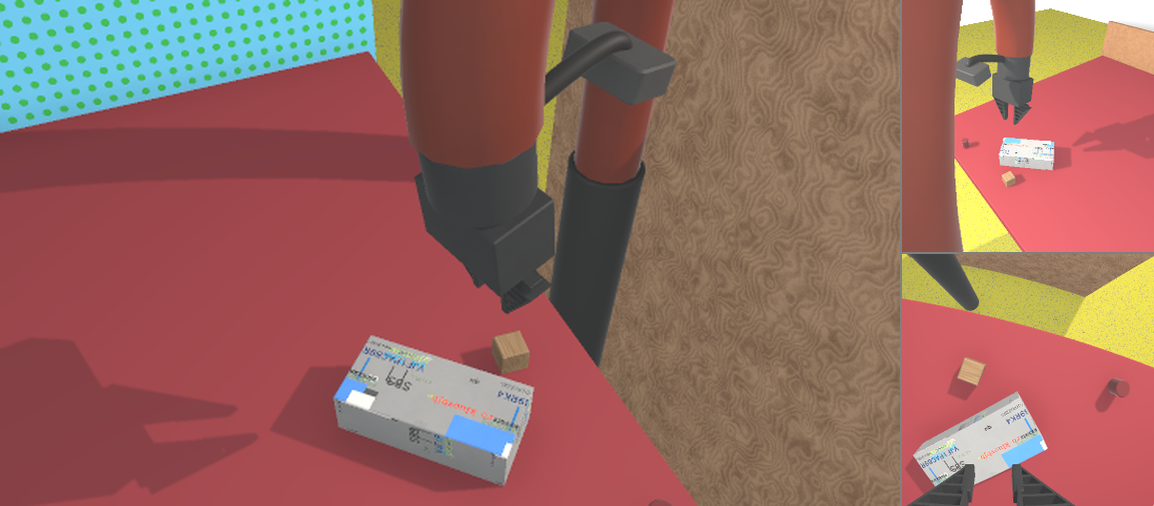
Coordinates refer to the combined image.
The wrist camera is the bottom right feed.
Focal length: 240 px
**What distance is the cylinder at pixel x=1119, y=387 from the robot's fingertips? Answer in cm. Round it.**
20 centimetres.

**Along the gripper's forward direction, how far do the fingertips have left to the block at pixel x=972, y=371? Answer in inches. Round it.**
About 6 inches.

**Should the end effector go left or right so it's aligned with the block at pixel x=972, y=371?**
The answer is left.

